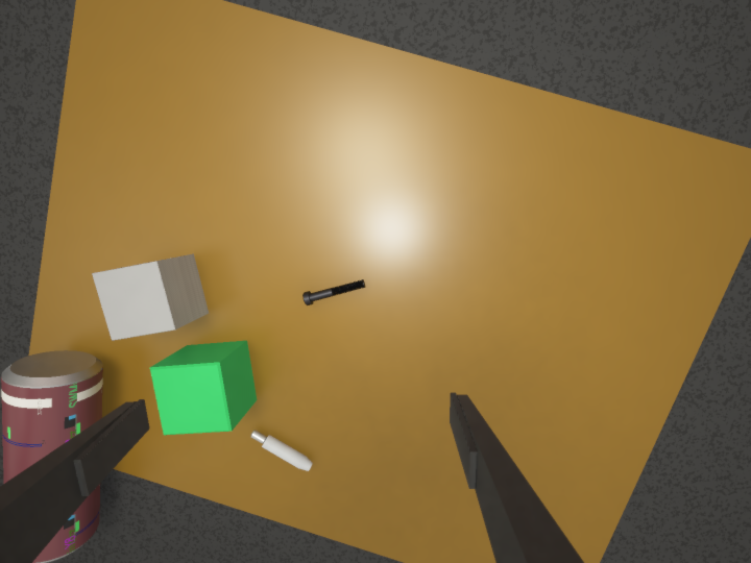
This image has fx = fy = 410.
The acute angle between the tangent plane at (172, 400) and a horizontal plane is 0 degrees.
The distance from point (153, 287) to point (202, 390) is 2.7 inches.
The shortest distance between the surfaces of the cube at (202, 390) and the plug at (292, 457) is 0.8 inches.
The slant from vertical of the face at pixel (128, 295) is 90 degrees.
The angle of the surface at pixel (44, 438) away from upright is 60 degrees.
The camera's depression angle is 79 degrees.
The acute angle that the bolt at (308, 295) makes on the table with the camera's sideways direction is 16 degrees.
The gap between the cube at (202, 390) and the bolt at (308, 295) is 2.0 inches.
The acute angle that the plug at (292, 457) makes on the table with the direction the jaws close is 32 degrees.
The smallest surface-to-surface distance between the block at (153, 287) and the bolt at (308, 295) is 2.8 inches.
